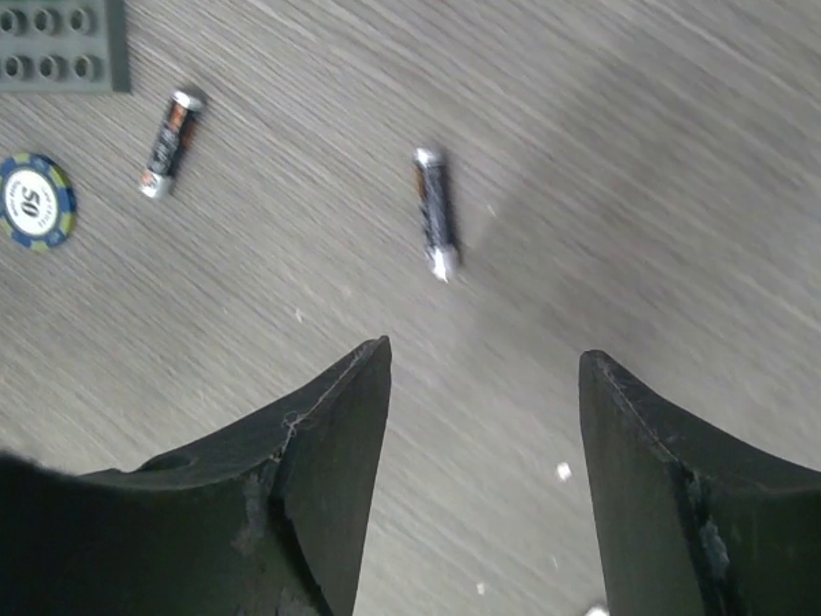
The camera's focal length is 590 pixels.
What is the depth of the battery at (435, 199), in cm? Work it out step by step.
Actual size ~ 4.5 cm
Endpoints: (428, 146), (447, 280)
Size in pixels = sqrt((447 - 428)**2 + (280 - 146)**2) = 135 px
Distance = focal length * actual size / size in pixels = 590 * 4.5 / 135 = 19.7 cm
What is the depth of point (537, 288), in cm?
20.1
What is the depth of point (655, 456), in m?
0.08
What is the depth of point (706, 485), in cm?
6.0
